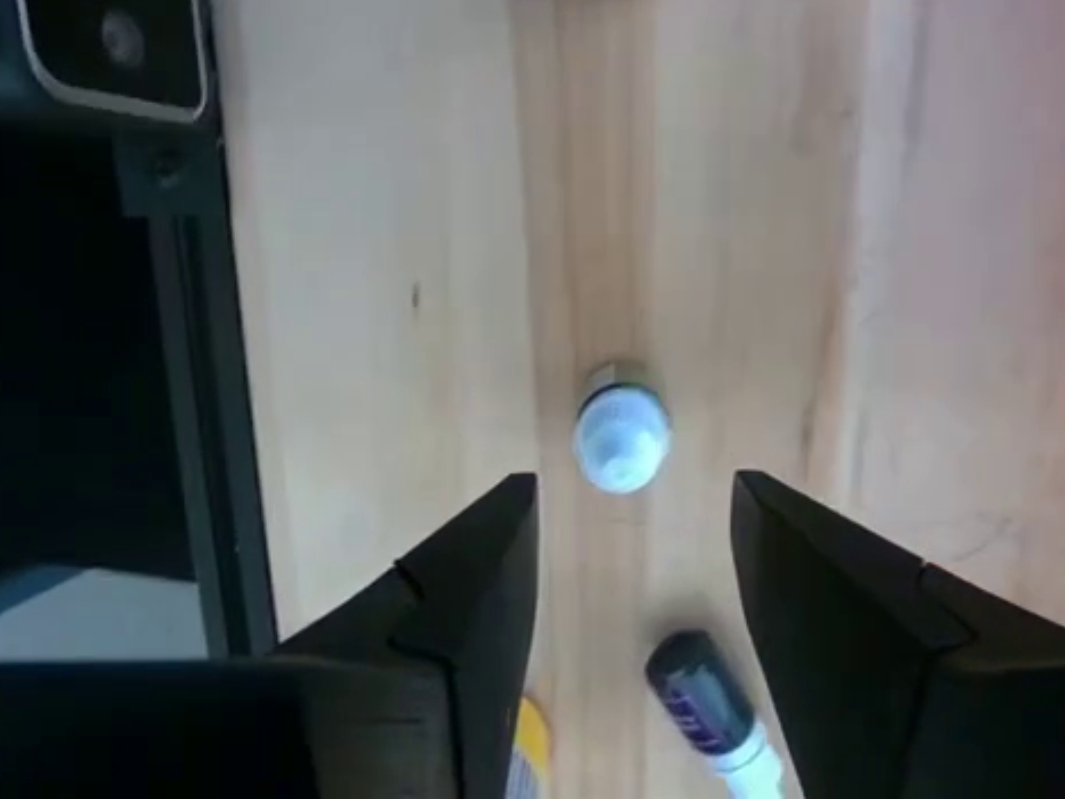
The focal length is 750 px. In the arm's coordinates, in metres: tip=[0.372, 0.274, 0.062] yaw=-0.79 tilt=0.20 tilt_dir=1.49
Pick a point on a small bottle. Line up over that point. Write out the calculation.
Small bottle: at (692, 684)
Where the gripper would land: (661, 453)
Gap right in the image ~ 0.008 m
Gap up in the image ~ -0.061 m
Image right, in the arm's axes = (cos(yaw), sin(yaw)) = (cos(-0.79), sin(-0.79)) = (0.704, -0.710)
Image up, in the arm's axes = (-sin(yaw), cos(yaw)) = (0.710, 0.704)
Move = gap right * image right + gap up * image up = 0.008 * (0.704, -0.710) + (-0.061) * (0.710, 0.704) = (-0.038, -0.049) m
Goal = tip + move = (0.372, 0.274) + (-0.038, -0.049) = (0.334, 0.225) m
Length of the move = sqrt((-0.038)**2 + (-0.049)**2) = 0.062 m
Lined up already (within 0.02 m)? 0.062 >= 0.02, so no
